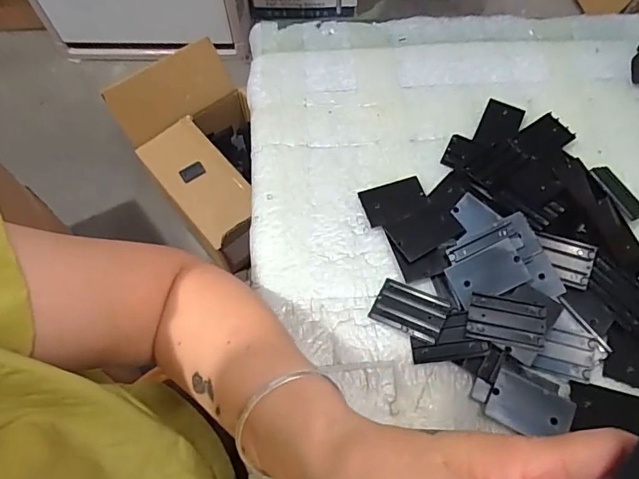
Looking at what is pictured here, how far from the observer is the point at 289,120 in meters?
0.45

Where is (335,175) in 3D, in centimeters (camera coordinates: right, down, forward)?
(1.4, -5.8, 42.5)

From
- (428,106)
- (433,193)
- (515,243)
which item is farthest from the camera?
(428,106)

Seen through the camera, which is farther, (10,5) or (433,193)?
(10,5)

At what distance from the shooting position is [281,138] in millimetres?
440

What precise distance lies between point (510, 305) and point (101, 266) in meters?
0.28

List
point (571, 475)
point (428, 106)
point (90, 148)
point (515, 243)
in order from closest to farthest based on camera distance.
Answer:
point (571, 475) < point (515, 243) < point (428, 106) < point (90, 148)

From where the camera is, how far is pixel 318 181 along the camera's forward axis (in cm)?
42.2

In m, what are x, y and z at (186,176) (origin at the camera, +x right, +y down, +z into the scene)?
(-0.322, -0.153, 1.187)

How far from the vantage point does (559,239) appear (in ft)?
1.22

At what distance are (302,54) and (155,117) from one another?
2.826ft

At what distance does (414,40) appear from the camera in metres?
0.50

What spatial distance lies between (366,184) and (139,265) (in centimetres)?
19.8

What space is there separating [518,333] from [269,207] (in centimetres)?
22.2

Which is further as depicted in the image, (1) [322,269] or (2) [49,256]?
(1) [322,269]

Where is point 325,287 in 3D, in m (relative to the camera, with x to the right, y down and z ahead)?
(0.005, 0.038, 0.380)

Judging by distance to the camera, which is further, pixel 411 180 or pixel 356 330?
pixel 411 180

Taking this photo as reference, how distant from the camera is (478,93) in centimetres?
45.8

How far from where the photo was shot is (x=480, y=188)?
395 mm

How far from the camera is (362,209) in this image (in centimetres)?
40.9

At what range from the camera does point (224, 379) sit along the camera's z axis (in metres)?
0.26

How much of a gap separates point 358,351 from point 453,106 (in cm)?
25.1

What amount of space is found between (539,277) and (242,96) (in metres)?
1.11
